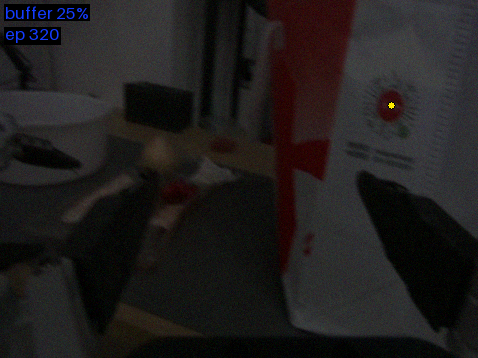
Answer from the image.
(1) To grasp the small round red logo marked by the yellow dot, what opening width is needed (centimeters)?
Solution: 2.2
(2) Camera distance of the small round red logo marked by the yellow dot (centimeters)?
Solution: 21.9
